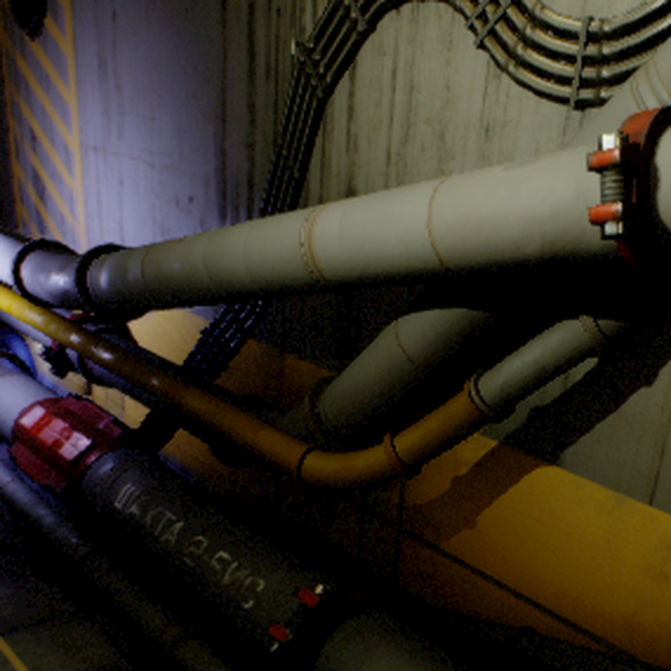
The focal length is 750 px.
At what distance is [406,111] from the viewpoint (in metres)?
5.55

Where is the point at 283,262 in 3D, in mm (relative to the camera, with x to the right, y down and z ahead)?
(-253, -390, 4731)

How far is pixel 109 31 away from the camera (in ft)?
28.9

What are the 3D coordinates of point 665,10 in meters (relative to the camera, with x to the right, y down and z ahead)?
(1.70, -1.64, 3.92)

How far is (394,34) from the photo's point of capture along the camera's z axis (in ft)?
18.3

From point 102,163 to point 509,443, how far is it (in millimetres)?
6131

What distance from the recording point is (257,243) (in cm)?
492

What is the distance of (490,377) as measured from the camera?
4168 millimetres

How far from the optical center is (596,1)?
430 cm

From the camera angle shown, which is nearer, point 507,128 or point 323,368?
point 507,128

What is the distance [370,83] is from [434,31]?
2.22ft

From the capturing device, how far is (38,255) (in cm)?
794

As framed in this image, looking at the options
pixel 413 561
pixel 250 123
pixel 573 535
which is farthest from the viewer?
pixel 250 123

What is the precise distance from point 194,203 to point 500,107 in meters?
3.81

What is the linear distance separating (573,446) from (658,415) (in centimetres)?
65

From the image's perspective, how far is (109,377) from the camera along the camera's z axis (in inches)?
319

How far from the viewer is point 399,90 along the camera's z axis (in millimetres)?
5593

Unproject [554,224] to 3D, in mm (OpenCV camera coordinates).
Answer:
(931, -458, 3170)

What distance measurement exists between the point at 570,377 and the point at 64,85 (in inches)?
290

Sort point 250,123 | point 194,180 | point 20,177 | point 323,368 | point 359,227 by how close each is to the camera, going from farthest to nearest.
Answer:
point 20,177 > point 194,180 > point 250,123 > point 323,368 > point 359,227

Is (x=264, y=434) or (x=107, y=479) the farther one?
(x=107, y=479)

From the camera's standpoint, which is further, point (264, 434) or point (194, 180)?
point (194, 180)

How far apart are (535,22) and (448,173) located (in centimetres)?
106
